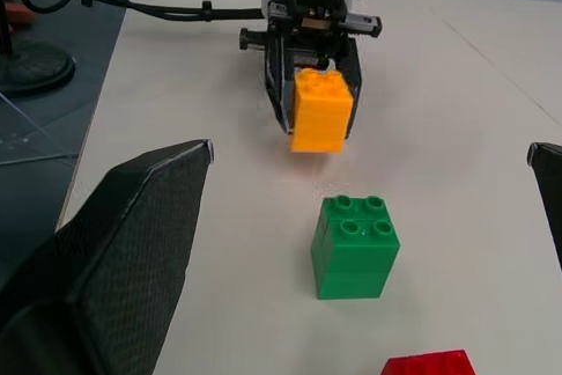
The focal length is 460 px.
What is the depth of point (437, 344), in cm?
20.4
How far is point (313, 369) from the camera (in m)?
0.18
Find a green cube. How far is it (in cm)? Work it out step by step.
Position in the image: (355, 247)
Edges: (355, 198), (355, 296)
Size in the image = 296 − 198 = 98 px
Actual size ≈ 4.5 cm
Depth = focal length × actual size / size in the image = 460 × 4.5 / 98 = 21.1 cm
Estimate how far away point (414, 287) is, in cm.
22.8
